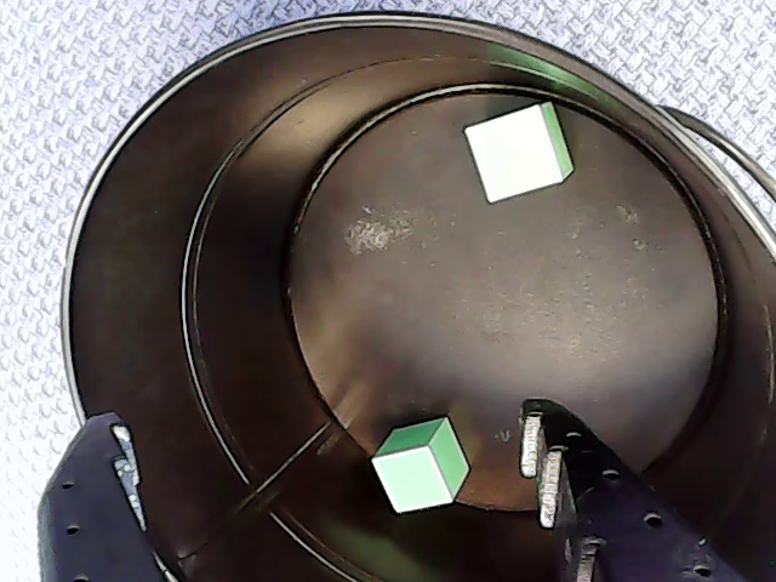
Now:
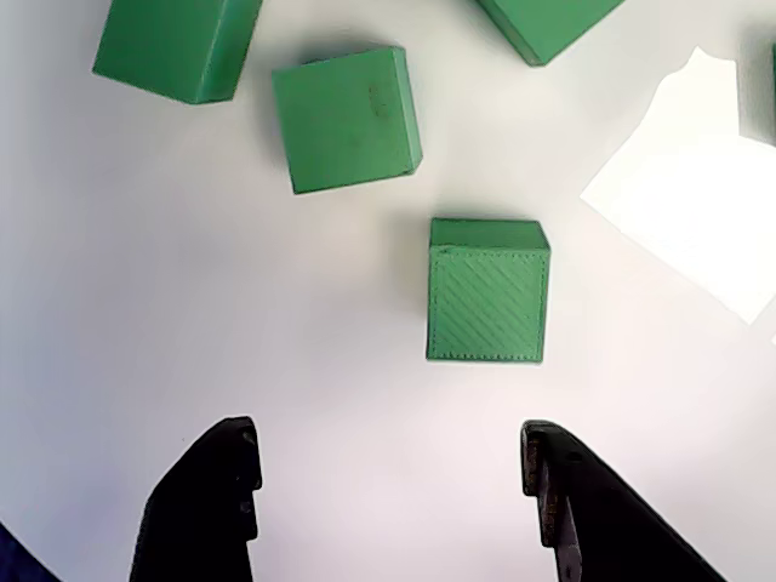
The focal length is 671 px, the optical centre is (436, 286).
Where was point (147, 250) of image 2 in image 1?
out of view
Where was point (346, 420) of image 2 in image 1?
out of view
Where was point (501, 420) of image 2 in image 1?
out of view
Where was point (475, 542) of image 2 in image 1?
out of view
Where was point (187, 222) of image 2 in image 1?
out of view
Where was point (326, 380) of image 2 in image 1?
out of view
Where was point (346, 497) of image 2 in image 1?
out of view
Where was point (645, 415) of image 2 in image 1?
out of view
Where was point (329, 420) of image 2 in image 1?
out of view
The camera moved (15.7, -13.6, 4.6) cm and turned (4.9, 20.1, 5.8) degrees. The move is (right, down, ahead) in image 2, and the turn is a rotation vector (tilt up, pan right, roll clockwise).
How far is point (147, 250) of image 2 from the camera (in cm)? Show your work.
Same point in image 1: out of view, so can't triangulate
Estimated depth ≈ 14.0 cm
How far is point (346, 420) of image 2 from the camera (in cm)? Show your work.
Same point in image 1: out of view, so can't triangulate
Estimated depth ≈ 15.1 cm
